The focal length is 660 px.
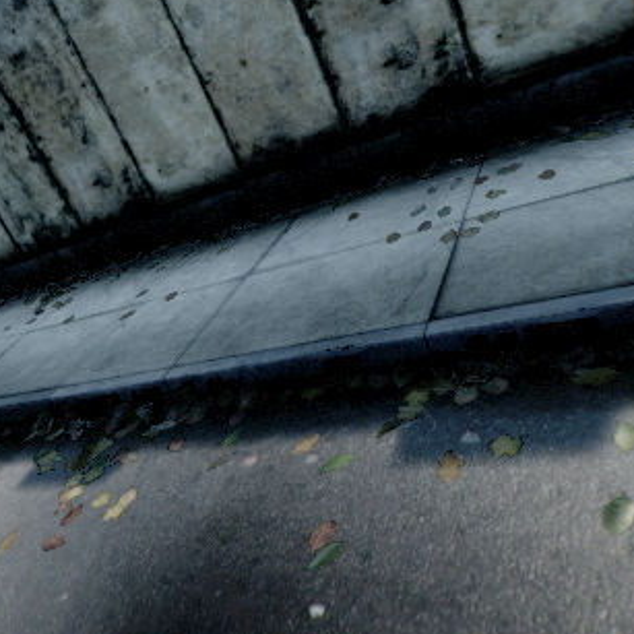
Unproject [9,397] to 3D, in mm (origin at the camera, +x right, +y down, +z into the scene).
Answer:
(-2614, 680, 5378)

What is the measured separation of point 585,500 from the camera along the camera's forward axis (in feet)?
8.33

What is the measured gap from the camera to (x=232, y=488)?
11.2 feet

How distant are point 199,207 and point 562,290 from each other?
4648 mm

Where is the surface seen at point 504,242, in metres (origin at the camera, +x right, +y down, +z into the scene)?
(1.14, -0.46, 4.21)

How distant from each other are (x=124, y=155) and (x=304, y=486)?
520 centimetres

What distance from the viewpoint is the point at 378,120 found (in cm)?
613

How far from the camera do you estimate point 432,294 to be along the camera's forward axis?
398 centimetres

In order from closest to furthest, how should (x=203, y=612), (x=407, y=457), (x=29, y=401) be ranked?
(x=203, y=612), (x=407, y=457), (x=29, y=401)

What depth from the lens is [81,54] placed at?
21.9ft

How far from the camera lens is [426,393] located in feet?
11.5

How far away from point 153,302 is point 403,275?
106 inches

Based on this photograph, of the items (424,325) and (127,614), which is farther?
(424,325)

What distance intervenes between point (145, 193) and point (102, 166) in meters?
0.60

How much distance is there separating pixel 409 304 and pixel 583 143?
223 centimetres

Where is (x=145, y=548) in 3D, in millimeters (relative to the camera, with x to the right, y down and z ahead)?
(-866, 1154, 3261)

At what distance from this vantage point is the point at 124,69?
6.62 meters

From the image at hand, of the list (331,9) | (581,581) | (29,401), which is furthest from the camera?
(331,9)

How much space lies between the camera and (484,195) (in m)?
5.05

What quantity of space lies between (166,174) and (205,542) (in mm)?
4949

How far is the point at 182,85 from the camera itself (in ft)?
21.4

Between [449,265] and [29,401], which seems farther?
[29,401]

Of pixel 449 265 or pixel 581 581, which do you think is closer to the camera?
pixel 581 581
